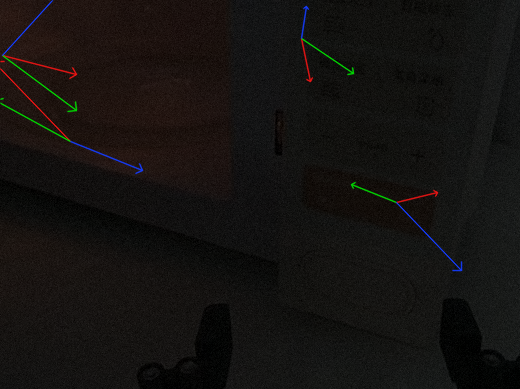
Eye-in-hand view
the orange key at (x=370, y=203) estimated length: 5.8 cm.
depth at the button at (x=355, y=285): 25.0 cm.
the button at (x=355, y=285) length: 5.7 cm.
